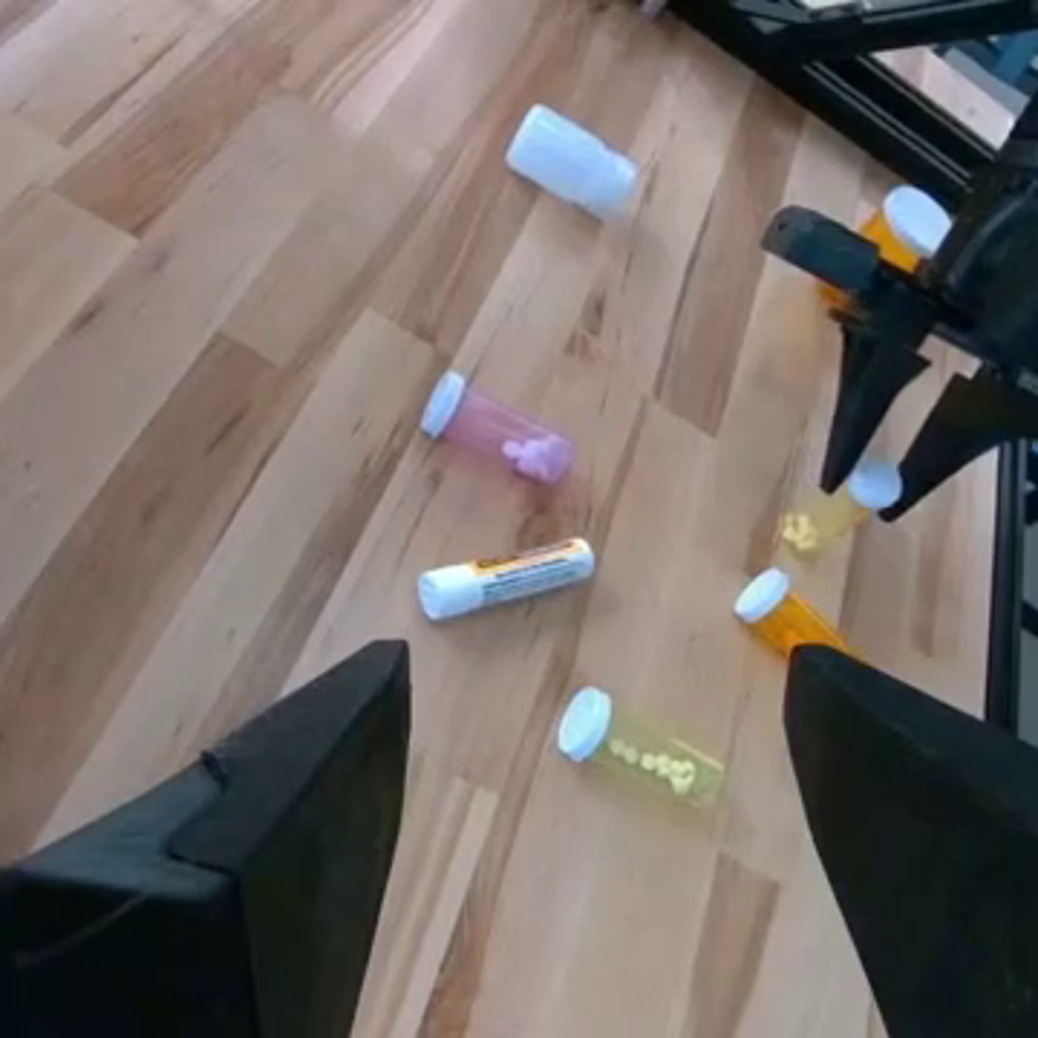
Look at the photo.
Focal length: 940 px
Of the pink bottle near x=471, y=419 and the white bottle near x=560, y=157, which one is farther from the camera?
the white bottle
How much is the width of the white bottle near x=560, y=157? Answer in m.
0.03m
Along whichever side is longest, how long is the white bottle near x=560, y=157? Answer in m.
0.07m
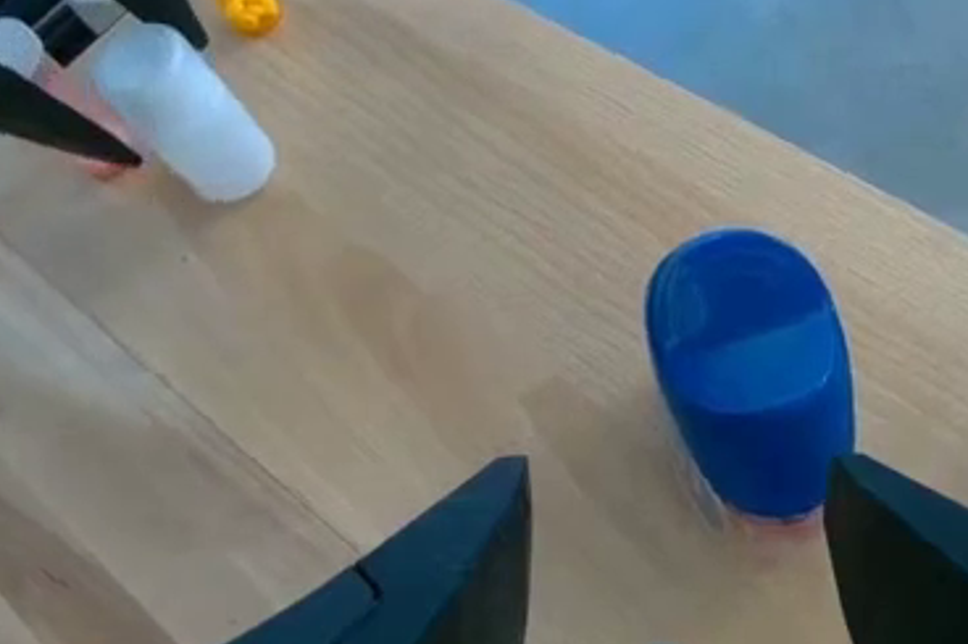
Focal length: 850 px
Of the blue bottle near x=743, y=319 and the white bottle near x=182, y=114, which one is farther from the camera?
the white bottle
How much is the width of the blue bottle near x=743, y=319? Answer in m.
0.04m
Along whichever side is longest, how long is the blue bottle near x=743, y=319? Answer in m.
0.06m
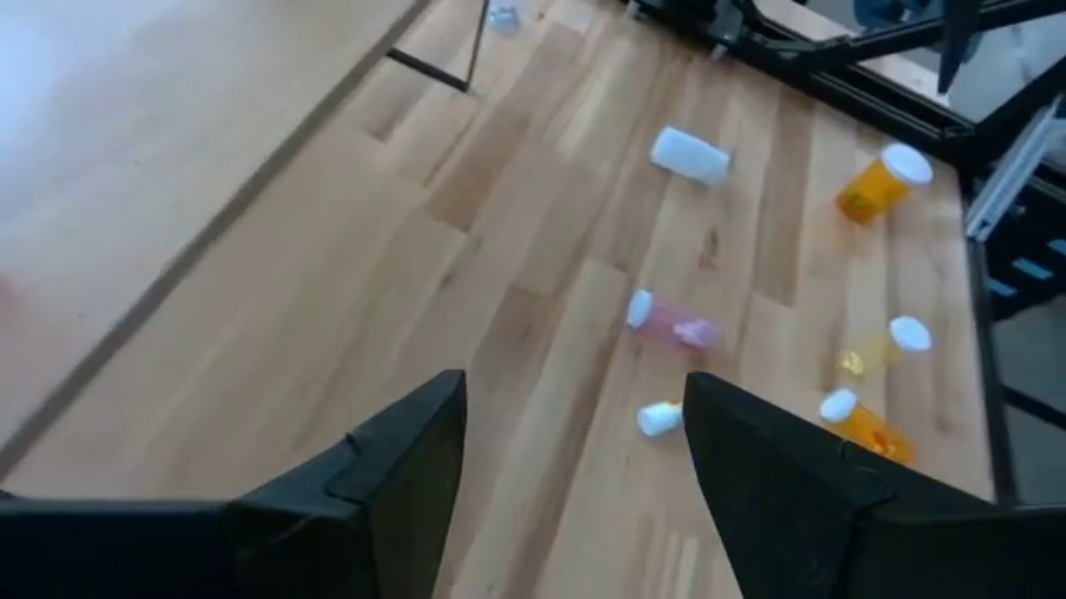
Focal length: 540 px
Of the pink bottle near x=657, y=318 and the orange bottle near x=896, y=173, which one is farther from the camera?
the orange bottle
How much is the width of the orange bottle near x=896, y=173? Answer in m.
0.04m
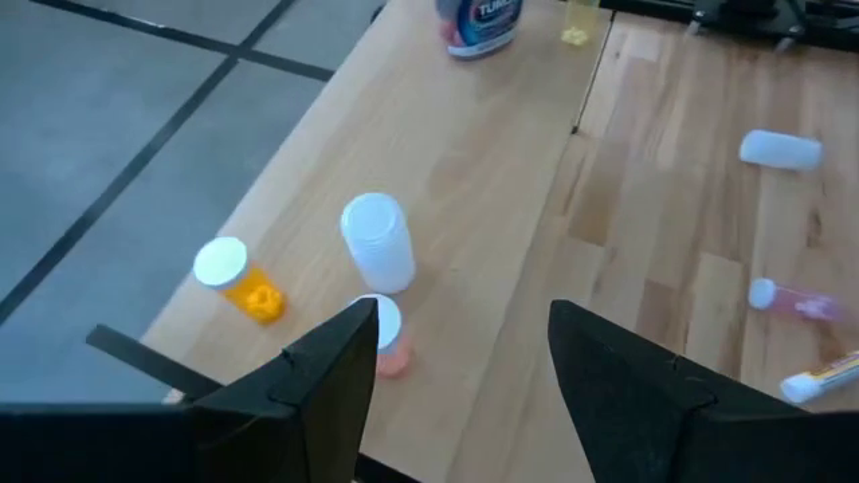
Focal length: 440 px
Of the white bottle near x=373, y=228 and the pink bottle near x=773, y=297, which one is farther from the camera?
the pink bottle
